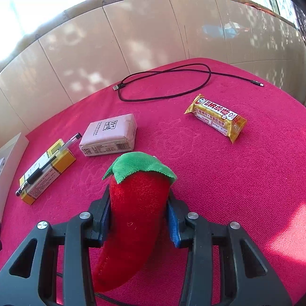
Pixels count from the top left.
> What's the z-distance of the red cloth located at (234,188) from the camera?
11.8 centimetres
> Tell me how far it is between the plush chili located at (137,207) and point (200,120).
15.0 centimetres
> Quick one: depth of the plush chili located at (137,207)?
8.5 centimetres
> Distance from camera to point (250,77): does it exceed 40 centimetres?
no
